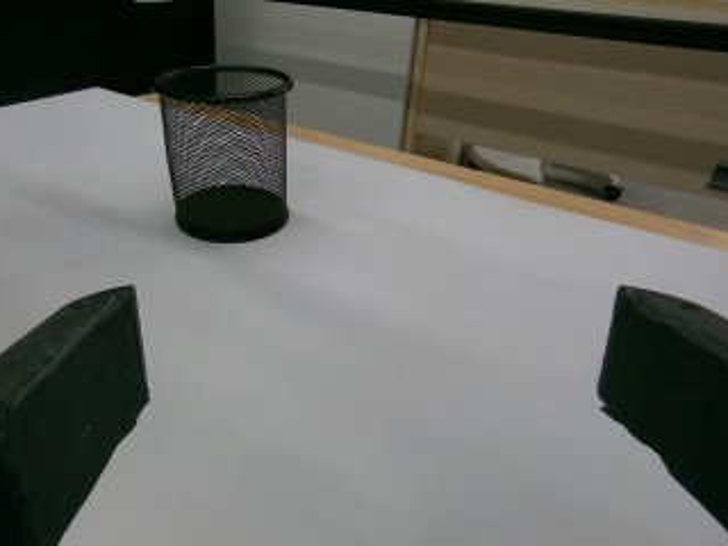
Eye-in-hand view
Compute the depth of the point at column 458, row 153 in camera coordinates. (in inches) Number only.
83.3

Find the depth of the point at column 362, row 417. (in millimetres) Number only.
217

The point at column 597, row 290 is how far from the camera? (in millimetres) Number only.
319

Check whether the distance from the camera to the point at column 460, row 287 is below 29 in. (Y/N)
Y

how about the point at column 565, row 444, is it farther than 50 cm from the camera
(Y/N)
N

